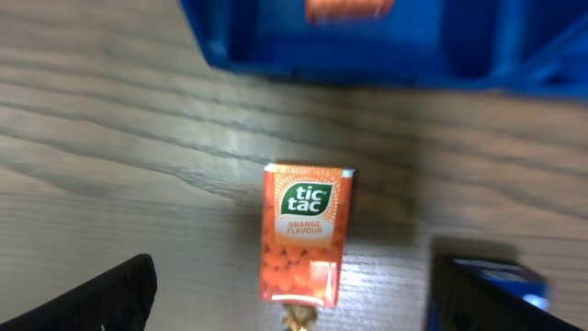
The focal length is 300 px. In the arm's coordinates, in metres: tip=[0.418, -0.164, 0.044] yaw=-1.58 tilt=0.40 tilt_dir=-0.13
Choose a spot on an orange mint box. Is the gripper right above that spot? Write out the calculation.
Orange mint box: at (306, 233)
Going straight down, the gripper lands at: (289, 238)
Error right in the image ≈ 0.007 m
Error up in the image ≈ 0.003 m
Image right, in the arm's axes = (cos(yaw), sin(yaw)) = (cos(-1.58), sin(-1.58)) = (-0.009, -1.000)
Image up, in the arm's axes = (-sin(yaw), cos(yaw)) = (1.000, -0.009)
Move = error right × image right + error up × image up = 0.007 × (-0.009, -1.000) + 0.003 × (1.000, -0.009) = (0.003, -0.007) m
New position = tip + move = (0.418, -0.164) + (0.003, -0.007) = (0.421, -0.171) m
Length of the move = √(0.003² + (-0.007)²) = 0.008 m
Lined up (within 0.02 m)? 0.008 < 0.02, so yes
